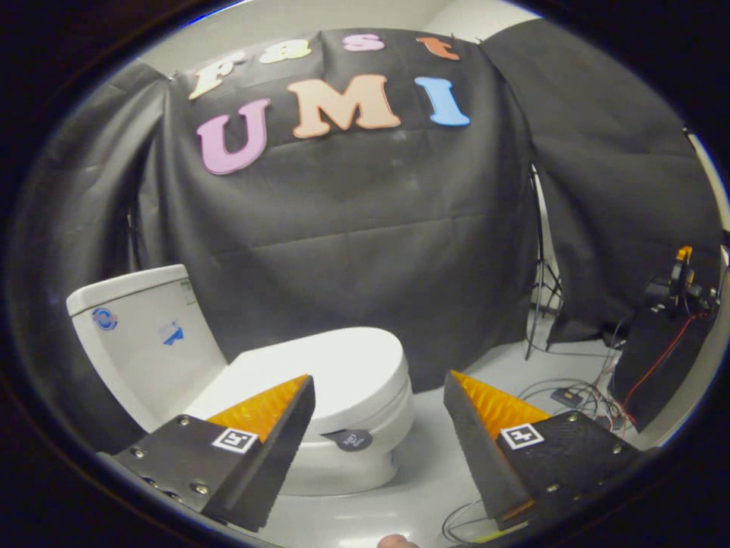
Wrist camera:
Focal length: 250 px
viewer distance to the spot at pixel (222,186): 76.6 centimetres.
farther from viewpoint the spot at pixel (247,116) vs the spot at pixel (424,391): The spot at pixel (424,391).
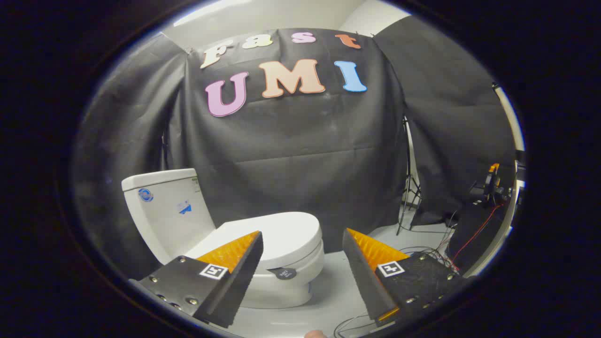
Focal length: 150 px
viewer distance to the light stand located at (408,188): 88.9 centimetres.
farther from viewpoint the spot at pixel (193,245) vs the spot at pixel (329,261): The spot at pixel (329,261).
